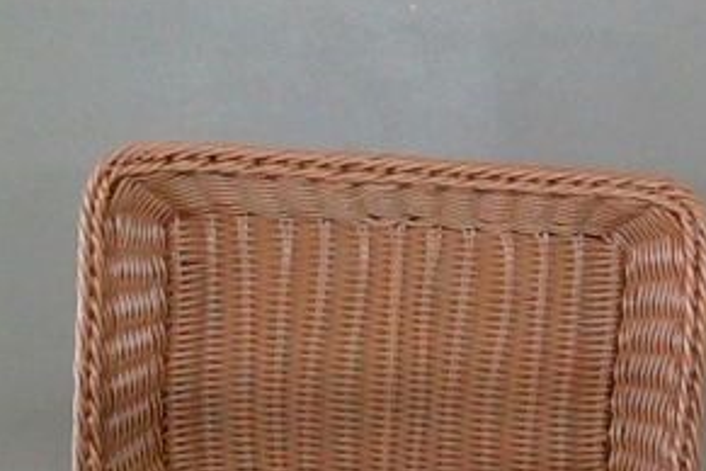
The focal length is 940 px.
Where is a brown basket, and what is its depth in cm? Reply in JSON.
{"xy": [396, 377], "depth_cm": 56.7}
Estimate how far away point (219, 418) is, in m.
0.570
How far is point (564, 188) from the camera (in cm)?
50.6
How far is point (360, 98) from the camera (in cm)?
56.1
